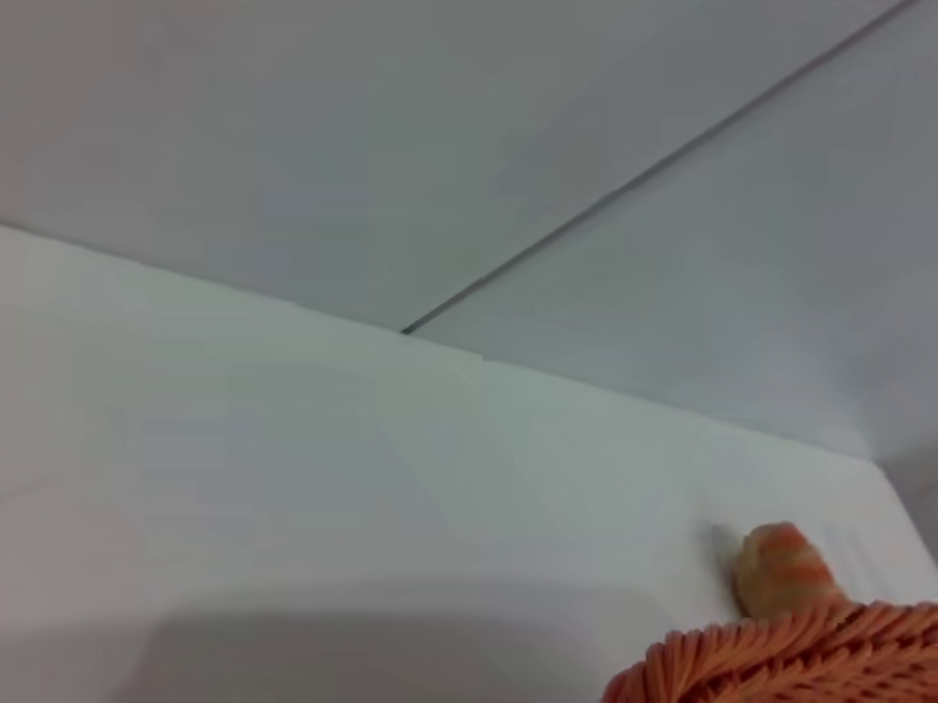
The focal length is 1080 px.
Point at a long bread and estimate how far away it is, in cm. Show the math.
Position in the image: (782, 566)
Opposite edges: (733, 580), (823, 558)
Apparent size = √((823 - 733)² + (580 - 558)²) = 93 px
Physical size ≈ 4.3 cm
Depth = focal length × physical size / apparent size = 1080 × 4.3 / 93 = 49.9 cm
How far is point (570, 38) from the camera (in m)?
0.306
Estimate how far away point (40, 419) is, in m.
0.272
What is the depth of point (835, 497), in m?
0.730
